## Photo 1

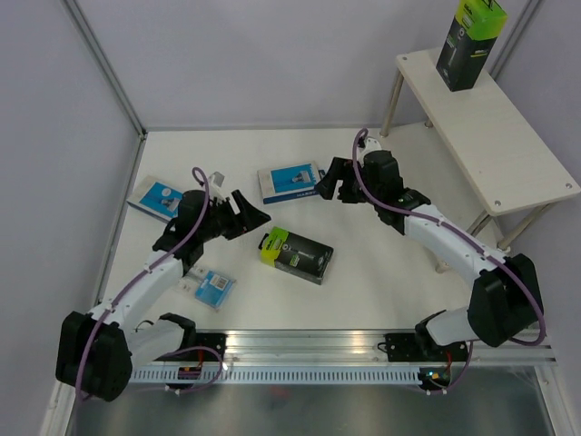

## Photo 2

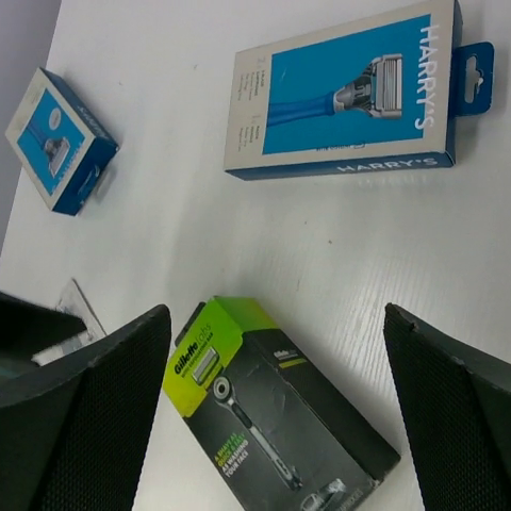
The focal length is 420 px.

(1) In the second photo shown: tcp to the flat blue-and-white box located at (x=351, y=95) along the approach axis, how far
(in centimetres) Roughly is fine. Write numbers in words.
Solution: Twenty-one centimetres
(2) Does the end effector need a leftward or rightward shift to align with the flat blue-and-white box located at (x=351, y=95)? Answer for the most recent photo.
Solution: Right
